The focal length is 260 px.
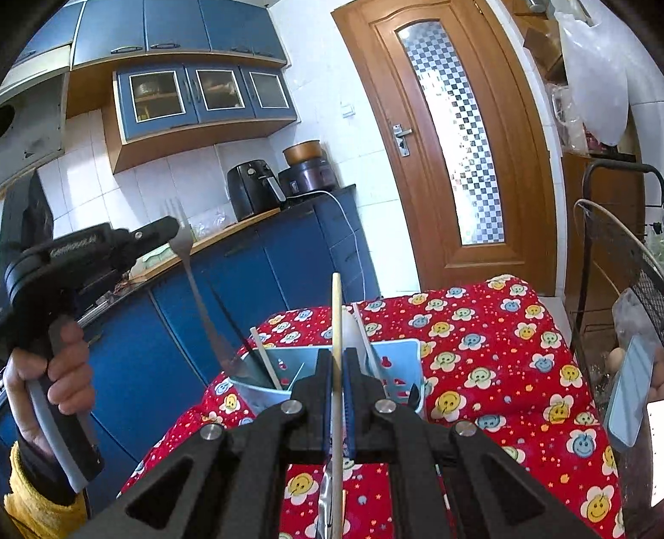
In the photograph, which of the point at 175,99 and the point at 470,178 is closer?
the point at 175,99

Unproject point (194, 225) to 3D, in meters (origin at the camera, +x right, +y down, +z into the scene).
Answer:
(-0.715, -0.239, 1.222)

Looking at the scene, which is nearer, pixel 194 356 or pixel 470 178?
pixel 194 356

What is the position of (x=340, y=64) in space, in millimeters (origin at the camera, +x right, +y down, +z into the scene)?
(47, -1208, 1187)

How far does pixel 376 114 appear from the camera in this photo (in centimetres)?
123.6

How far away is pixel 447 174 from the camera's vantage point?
3.919ft

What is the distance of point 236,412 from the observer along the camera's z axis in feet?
1.119

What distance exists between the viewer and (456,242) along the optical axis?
4.347ft

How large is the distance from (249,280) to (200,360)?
33.8cm

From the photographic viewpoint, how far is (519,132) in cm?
89.0

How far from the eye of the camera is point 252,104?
3.878 feet

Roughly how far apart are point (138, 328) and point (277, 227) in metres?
0.656

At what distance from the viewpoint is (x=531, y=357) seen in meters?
0.245

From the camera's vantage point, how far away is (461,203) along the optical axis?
122.9 centimetres

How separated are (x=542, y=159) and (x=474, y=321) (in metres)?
1.139

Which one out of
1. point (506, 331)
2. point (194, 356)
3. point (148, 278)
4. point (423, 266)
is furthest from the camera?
point (423, 266)

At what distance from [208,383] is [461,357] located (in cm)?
77.6

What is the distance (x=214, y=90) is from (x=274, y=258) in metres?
0.942

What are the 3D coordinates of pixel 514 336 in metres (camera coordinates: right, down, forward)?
(0.254, 0.088, 0.291)

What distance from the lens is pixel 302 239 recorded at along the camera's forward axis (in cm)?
116.6

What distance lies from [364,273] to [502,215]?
888 millimetres

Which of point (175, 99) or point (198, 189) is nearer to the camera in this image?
point (175, 99)

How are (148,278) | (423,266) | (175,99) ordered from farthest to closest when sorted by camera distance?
(423,266), (175,99), (148,278)
